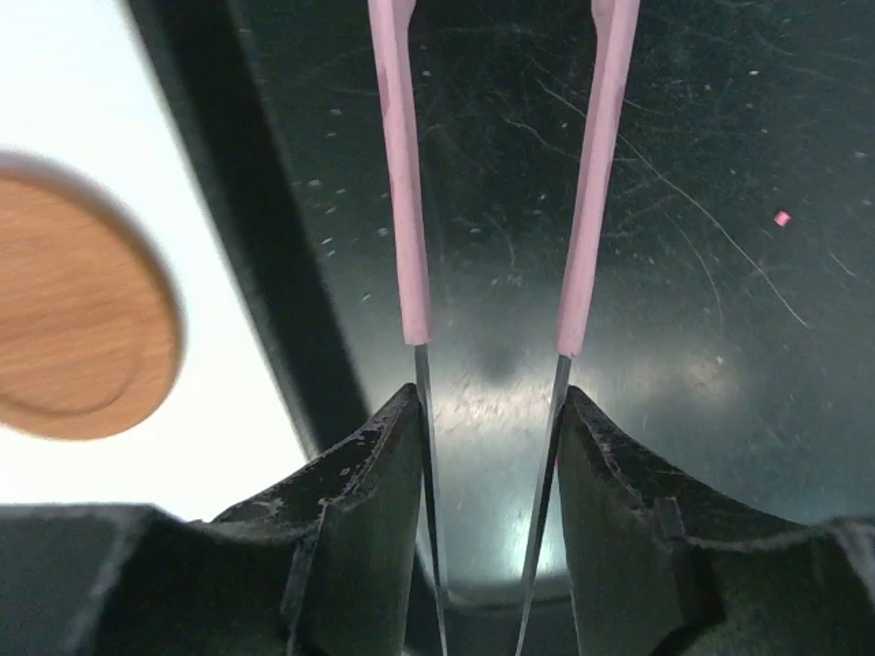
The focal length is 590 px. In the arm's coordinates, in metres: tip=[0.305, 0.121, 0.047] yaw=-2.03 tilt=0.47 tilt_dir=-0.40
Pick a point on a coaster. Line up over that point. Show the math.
Coaster: at (44, 308)
Where the gripper would land: (496, 332)
Error right in the picture ≈ -0.140 m
Error up in the picture ≈ 0.008 m
Picture right, in the arm's axes = (cos(yaw), sin(yaw)) = (cos(-2.03), sin(-2.03)) = (-0.443, -0.896)
Picture up, in the arm's axes = (-sin(yaw), cos(yaw)) = (0.896, -0.443)
Move = error right · picture right + error up · picture up = -0.140 · (-0.443, -0.896) + 0.008 · (0.896, -0.443) = (0.069, 0.122) m
Goal = tip + move = (0.305, 0.121) + (0.069, 0.122) = (0.374, 0.243) m
Distance to move = √(0.069² + 0.122²) = 0.140 m
Lined up before the move (within 0.02 m)? 0.140 ≥ 0.02, so no
